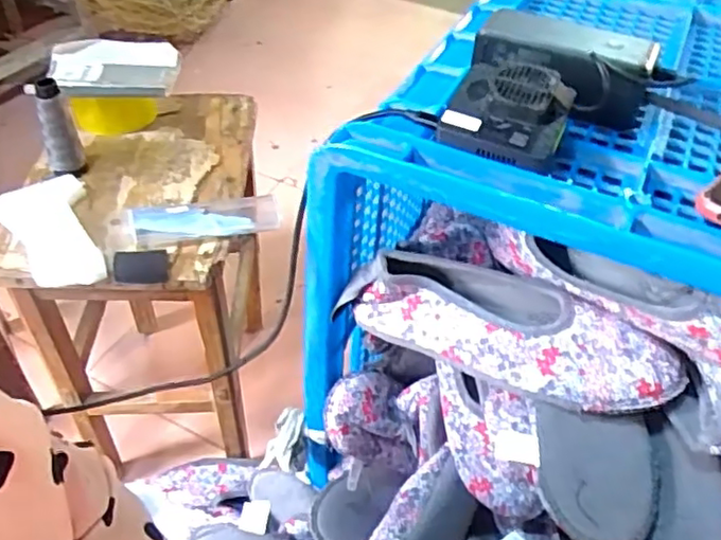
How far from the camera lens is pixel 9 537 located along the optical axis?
277 mm

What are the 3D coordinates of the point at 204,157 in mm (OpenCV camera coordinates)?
(-183, -132, 787)

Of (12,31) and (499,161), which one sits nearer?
(499,161)

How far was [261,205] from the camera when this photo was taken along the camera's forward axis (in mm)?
700

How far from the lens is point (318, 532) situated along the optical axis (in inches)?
27.37

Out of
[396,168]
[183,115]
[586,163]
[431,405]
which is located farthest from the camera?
[183,115]

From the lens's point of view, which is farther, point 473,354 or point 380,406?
point 380,406

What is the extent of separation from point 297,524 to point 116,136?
1.671ft

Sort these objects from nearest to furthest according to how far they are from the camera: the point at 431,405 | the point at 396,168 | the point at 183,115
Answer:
1. the point at 396,168
2. the point at 431,405
3. the point at 183,115

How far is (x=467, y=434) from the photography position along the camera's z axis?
1.978ft

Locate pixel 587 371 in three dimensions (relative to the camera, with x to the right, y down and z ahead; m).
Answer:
(0.164, 0.073, 0.496)

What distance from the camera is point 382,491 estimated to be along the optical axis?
74.4cm

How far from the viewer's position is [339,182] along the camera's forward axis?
1.562 feet

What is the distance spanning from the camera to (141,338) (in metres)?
1.164

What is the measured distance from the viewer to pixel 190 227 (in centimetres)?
68.9

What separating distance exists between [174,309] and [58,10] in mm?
1112

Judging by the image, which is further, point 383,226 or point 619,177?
point 383,226

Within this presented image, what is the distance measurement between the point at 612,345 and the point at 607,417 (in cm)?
5.4

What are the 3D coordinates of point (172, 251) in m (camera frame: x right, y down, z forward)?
(-0.189, -0.019, 0.675)

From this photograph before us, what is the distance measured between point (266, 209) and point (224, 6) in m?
1.535

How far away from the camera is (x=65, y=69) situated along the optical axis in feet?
2.595

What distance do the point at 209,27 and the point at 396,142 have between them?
67.36 inches

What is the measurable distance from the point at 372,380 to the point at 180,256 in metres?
0.227
